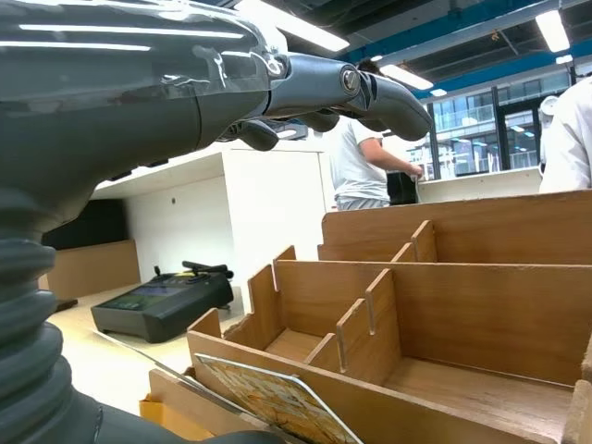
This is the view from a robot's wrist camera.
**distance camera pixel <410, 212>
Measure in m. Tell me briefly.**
Measured from the camera, pixel <410, 212> is 0.249 m away.

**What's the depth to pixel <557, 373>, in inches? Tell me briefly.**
From the lens, pixel <557, 373> is about 6.2 in away.

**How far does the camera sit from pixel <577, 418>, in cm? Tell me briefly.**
The estimated depth of pixel <577, 418> from the camera is 9.5 cm.

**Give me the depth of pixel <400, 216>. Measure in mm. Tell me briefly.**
In this image, the depth of pixel <400, 216> is roughly 255 mm.

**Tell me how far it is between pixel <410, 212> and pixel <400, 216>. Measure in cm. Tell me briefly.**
In the real scene, pixel <410, 212> and pixel <400, 216> are separated by 0.8 cm, point to point.

